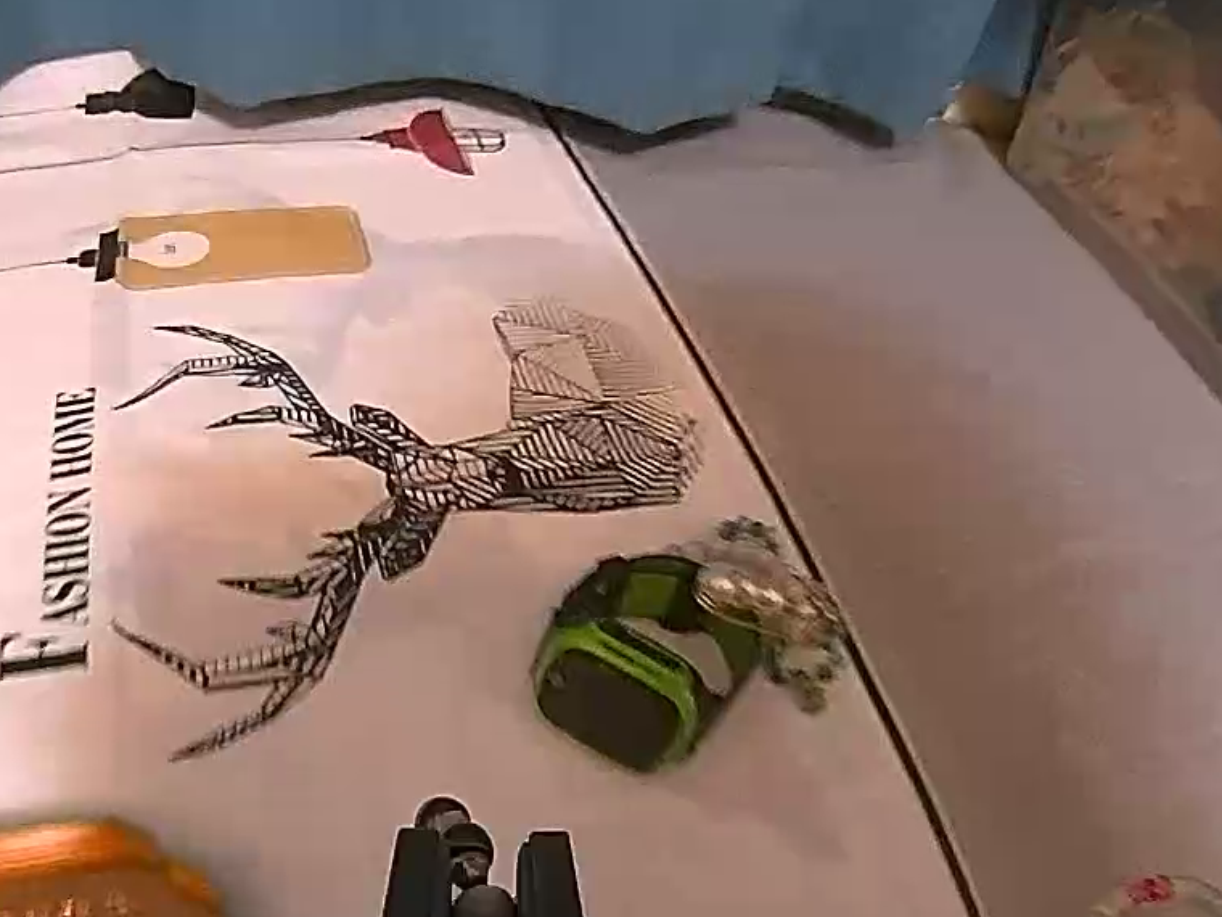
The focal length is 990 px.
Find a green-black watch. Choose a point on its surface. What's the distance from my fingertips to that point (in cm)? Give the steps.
Where the fingertips would meet: pixel (484, 863), depth ≈ 13.1 cm
Green-black watch: pixel (639, 668), depth ≈ 25.7 cm
Forward = object depth - fingertip depth = 25.7 - 13.1 = 12.6 cm
Right of the fingertips ≈ 4.0 cm
Down from the fingertips ≈ -1.8 cm
Distance = √(forward² + right² + down²) = √(12.6² + 4.0² + (-1.8)²) = 13.3 cm
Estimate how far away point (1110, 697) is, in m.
0.325
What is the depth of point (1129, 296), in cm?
52.9
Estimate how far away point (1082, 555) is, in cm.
37.0
